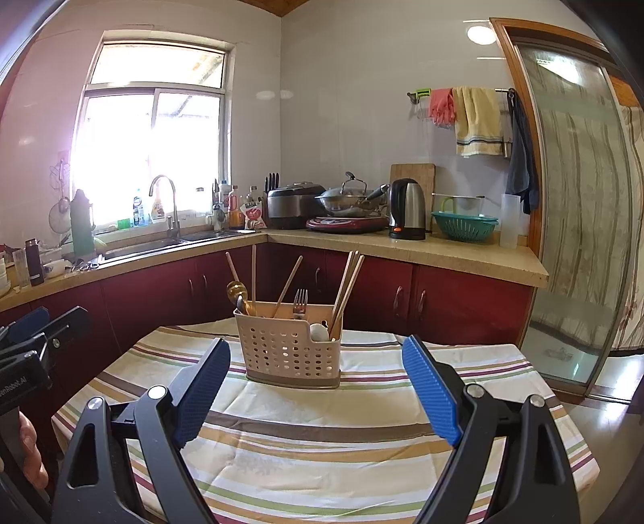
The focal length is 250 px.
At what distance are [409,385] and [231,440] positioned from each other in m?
0.325

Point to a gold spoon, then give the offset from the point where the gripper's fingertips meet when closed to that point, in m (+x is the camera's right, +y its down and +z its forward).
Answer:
[236,290], offset (-0.142, -0.010, 0.303)

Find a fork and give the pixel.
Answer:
(300, 301)

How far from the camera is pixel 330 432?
31.8 cm

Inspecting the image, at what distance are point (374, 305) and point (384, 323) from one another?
7.0 cm

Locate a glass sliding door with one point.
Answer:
(580,201)

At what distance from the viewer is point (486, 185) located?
35.02 inches

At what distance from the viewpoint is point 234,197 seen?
54.55 inches

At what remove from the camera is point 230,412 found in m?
0.353

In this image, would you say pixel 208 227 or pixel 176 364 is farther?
pixel 208 227

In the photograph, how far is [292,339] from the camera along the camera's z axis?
0.393 meters

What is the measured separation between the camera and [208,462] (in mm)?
249

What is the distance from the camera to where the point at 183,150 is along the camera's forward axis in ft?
4.350

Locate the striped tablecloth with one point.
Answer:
(322, 443)

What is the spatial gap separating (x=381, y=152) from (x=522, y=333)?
113.8 centimetres

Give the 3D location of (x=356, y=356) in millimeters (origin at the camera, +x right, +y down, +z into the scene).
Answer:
(92, 174, 510)

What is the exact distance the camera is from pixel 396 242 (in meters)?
0.808

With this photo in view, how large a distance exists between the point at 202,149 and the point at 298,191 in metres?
0.865

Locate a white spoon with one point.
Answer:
(319, 331)

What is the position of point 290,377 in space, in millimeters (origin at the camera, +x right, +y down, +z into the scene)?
(-44, 183, 419)

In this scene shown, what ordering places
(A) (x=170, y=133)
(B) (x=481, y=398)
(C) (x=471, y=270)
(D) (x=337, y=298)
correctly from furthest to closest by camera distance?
(A) (x=170, y=133), (C) (x=471, y=270), (D) (x=337, y=298), (B) (x=481, y=398)

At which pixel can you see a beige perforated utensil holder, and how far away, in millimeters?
(289, 347), 399 millimeters

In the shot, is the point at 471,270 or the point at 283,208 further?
the point at 283,208
